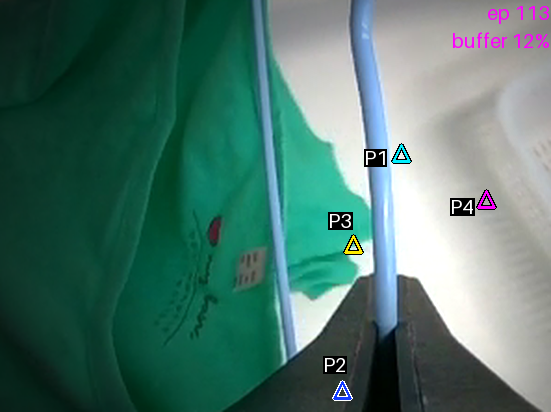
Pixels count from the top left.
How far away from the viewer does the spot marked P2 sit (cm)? 8.7cm
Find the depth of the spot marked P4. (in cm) 61.3cm
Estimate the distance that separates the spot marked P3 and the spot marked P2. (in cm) 48.4cm
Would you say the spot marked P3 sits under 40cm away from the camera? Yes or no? no
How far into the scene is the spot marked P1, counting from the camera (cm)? 61.2cm
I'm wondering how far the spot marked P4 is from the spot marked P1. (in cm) 8.5cm
